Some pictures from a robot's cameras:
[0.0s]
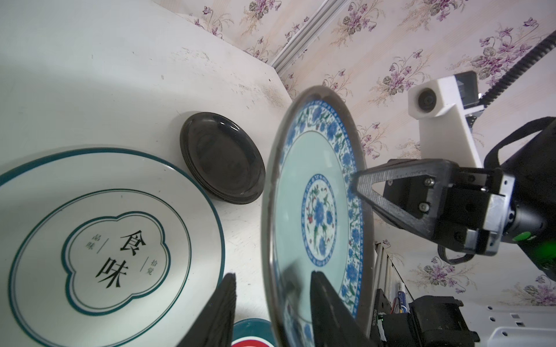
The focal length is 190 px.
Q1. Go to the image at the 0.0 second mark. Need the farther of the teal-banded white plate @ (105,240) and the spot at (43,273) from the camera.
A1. the teal-banded white plate @ (105,240)

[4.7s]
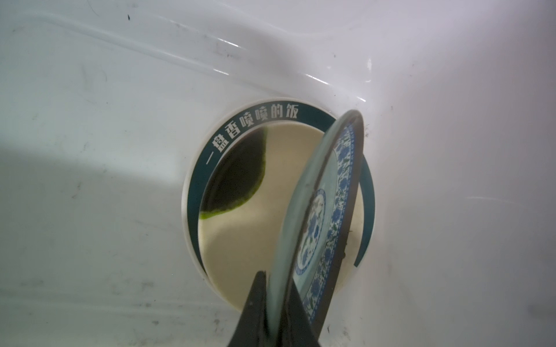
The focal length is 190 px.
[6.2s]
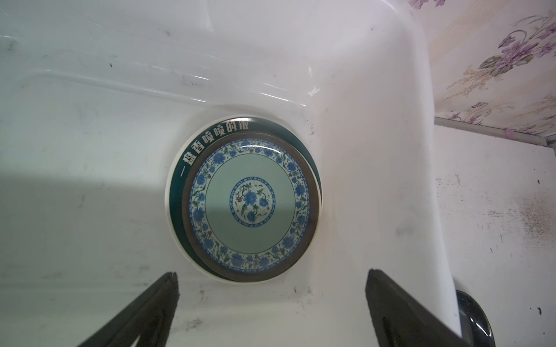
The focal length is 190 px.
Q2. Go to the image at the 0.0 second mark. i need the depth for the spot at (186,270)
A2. approximately 19.6 centimeters

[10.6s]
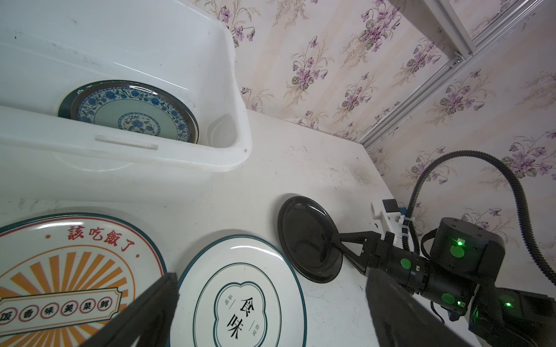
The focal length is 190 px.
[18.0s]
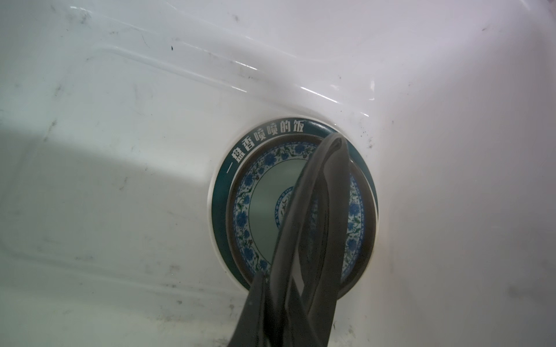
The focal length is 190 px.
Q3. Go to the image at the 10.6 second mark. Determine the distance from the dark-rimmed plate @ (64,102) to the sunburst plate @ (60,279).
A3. approximately 21.5 centimeters

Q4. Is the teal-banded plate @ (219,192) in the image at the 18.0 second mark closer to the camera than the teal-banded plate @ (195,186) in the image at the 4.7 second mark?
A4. no

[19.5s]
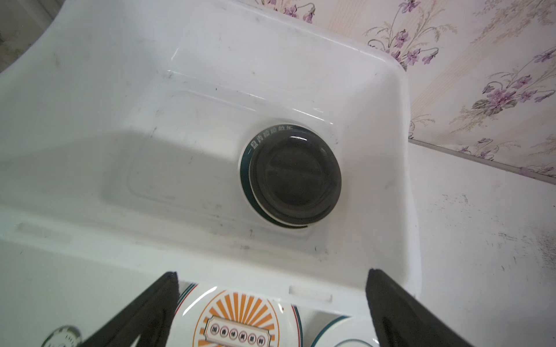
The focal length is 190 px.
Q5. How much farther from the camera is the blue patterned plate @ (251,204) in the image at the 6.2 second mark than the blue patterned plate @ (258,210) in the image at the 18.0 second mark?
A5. 4.1 centimeters

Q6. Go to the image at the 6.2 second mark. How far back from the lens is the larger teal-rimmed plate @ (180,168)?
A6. approximately 20.8 centimeters

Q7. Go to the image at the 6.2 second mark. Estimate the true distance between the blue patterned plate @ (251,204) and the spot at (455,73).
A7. approximately 37.2 centimeters

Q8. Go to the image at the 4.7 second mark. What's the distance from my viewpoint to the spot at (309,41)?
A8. approximately 17.5 centimeters

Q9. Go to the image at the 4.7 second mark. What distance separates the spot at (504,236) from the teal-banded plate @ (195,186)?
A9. approximately 20.7 centimeters

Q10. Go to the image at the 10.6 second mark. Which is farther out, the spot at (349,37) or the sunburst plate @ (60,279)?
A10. the spot at (349,37)

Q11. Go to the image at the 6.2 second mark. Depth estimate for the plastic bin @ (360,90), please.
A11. approximately 20.4 centimeters

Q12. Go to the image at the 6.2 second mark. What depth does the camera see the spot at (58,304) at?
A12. approximately 17.7 centimeters

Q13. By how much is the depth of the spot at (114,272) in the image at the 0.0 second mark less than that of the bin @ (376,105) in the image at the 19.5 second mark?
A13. 14.7 centimeters

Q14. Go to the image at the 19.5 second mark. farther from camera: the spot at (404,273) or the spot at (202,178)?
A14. the spot at (202,178)

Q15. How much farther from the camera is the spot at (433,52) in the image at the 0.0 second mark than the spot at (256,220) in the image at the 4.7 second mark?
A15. 39.4 centimeters

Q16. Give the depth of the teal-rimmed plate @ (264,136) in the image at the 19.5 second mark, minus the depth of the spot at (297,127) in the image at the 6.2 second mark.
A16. 7.2 centimeters

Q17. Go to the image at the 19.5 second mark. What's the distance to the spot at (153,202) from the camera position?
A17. approximately 29.5 centimeters

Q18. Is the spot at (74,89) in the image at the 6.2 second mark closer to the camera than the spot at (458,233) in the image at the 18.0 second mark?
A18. no

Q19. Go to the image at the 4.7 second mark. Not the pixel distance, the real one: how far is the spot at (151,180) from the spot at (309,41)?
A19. approximately 17.6 centimeters

